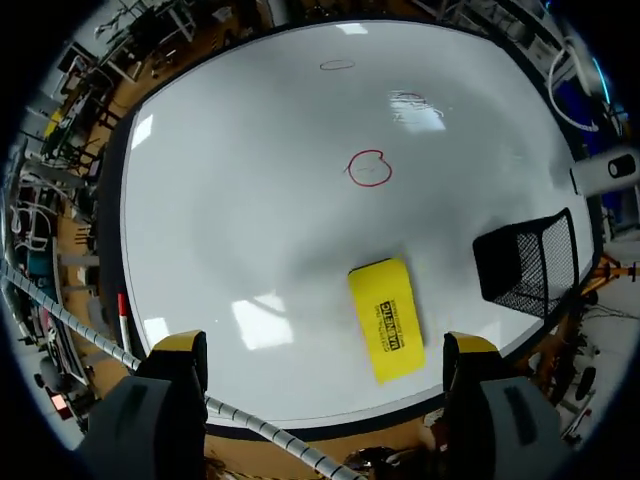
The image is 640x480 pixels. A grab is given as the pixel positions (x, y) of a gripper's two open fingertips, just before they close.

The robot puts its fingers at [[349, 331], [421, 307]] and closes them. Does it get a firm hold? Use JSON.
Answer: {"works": true}

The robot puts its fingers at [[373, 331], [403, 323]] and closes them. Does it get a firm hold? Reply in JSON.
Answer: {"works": false, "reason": "too_narrow"}

